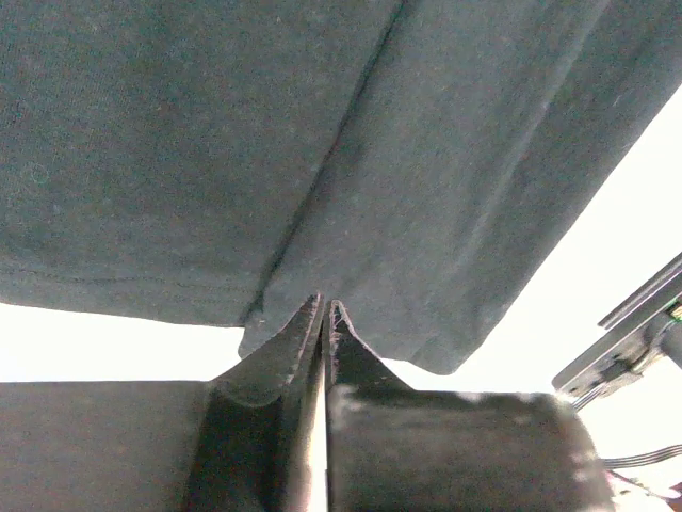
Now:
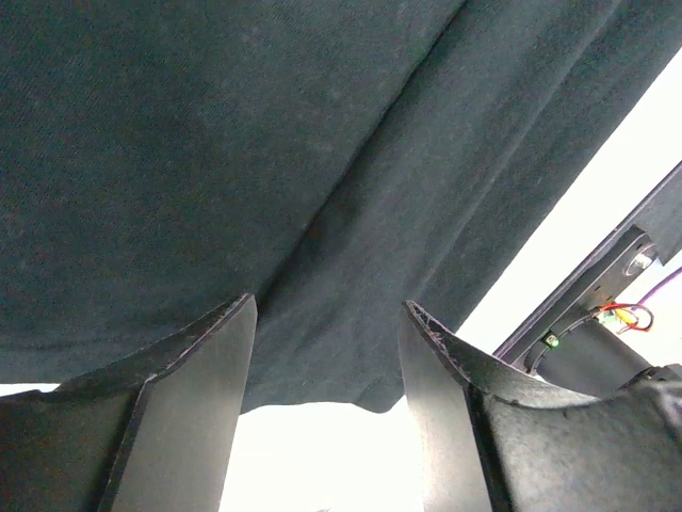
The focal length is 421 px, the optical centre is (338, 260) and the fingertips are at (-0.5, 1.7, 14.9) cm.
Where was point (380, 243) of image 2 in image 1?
[408, 187]
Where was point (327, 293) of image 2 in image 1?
[356, 243]
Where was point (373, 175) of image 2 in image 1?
[379, 107]
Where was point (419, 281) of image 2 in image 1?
[469, 230]
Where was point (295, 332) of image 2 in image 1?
[326, 282]
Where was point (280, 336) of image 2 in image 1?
[309, 285]
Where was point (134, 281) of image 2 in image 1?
[154, 221]
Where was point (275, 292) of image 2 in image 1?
[293, 241]
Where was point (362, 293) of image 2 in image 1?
[399, 244]
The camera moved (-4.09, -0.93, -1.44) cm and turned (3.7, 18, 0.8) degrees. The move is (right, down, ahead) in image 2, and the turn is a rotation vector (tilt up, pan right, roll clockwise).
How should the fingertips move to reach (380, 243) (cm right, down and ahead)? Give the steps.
In image 1: (408, 187)
Lens distortion: small
With the camera's turn undone = (408, 187) rotated by (-3.7, -18, -0.8) degrees = (274, 215)
Disparity in x = 274 − 380 = -106 px
Pixels from centre = 274 − 338 = -64 px
Depth = (focal length × move right − pixels from centre × move ahead) ÷ disparity = (421 × (-4.09) − (-64) × (-1.44)) ÷ (-106) = (-1721.89 − 92.16) ÷ (-106) = -1814.05 ÷ (-106) = 17.1 cm
Right of the camera = (x − centre x) × depth ÷ focal length = (380 − 338) × 17.1 ÷ 421 = 1.7 cm
Down from the camera = (y − centre y) × depth ÷ focal length = (243 − 260) × 17.1 ÷ 421 = -0.7 cm
Offset = (right, down, depth) − fingertips = (1.7, -0.7, 17.1) − (-0.5, 1.7, 14.9) = (2.2, -2.4, 2.2) cm
If I closed now, would that point be between the fingertips? no
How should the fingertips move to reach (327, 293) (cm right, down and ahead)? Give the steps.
In image 1: (356, 243)
Lens distortion: small
With the camera's turn undone = (356, 243) rotated by (-3.7, -18, -0.8) degrees = (221, 271)
Disparity in x = 221 − 327 = -106 px
Pixels from centre = 221 − 338 = -117 px
Depth = (focal length × move right − pixels from centre × move ahead) ÷ disparity = (421 × (-4.09) − (-117) × (-1.44)) ÷ (-106) = (-1721.89 − 168.48) ÷ (-106) = -1890.37 ÷ (-106) = 17.8 cm
Right of the camera = (x − centre x) × depth ÷ focal length = (327 − 338) × 17.8 ÷ 421 = -0.5 cm
Down from the camera = (y − centre y) × depth ÷ focal length = (293 − 260) × 17.8 ÷ 421 = 1.4 cm
Offset = (right, down, depth) − fingertips = (-0.5, 1.4, 17.8) − (-0.5, 1.7, 14.9) = (0.0, -0.3, 2.9) cm
If I closed now, would that point be between the fingertips? no
